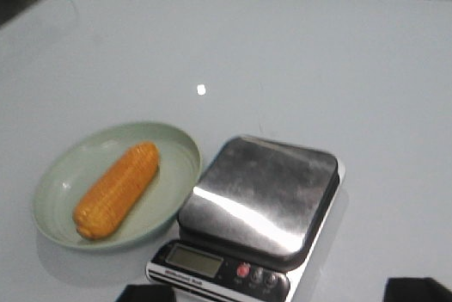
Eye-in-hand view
The corn is the target. Which way does the scale at [259, 196] have to move in the image to reach it, right or left?
(A) left
(B) right
A
Compared with 100 millimeters, is the corn narrower?
(A) Yes
(B) No
A
